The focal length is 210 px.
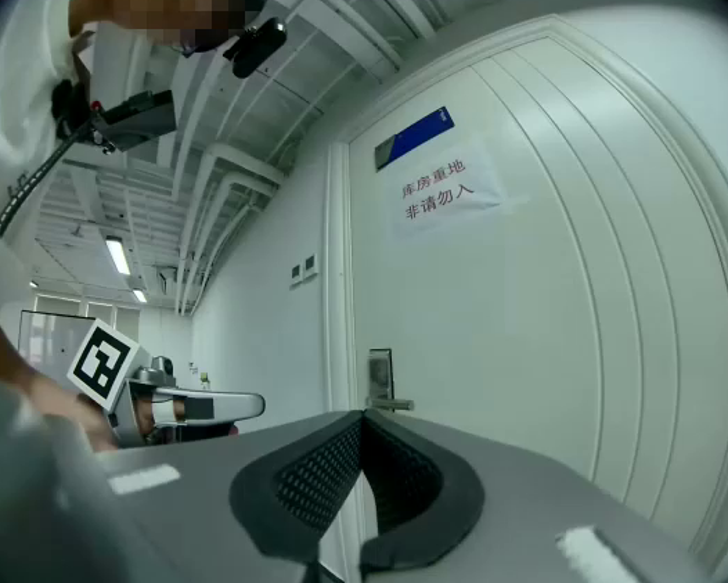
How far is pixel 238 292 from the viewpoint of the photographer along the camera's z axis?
156.6 cm

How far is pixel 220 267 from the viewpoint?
230.4cm

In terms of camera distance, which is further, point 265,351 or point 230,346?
point 230,346

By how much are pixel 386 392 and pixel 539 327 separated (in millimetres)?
376

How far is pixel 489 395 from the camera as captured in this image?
1.126 ft

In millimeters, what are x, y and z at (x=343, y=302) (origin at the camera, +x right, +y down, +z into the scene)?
(-63, 35, 655)

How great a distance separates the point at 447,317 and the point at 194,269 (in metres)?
2.99

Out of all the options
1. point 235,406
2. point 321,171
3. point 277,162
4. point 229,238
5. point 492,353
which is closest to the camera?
point 235,406

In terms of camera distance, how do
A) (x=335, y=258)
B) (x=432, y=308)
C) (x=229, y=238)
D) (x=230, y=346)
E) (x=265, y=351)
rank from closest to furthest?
1. (x=432, y=308)
2. (x=335, y=258)
3. (x=265, y=351)
4. (x=230, y=346)
5. (x=229, y=238)

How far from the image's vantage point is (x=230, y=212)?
167.8cm

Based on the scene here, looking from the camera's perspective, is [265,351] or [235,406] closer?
[235,406]

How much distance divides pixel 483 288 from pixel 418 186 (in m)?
0.34

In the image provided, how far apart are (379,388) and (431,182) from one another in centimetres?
56.5

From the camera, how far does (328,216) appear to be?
0.77 meters

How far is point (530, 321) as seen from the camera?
32.0 cm

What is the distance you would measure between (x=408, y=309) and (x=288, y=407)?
0.72 meters

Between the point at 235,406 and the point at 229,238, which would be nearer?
the point at 235,406

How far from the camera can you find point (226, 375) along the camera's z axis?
1.63 metres

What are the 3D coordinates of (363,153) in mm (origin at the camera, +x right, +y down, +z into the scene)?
(-2, -543, 746)

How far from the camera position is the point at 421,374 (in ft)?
1.49

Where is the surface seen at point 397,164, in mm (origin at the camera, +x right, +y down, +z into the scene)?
(107, -405, 611)

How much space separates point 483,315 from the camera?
1.259 ft

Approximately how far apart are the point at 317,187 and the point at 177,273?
2752 mm
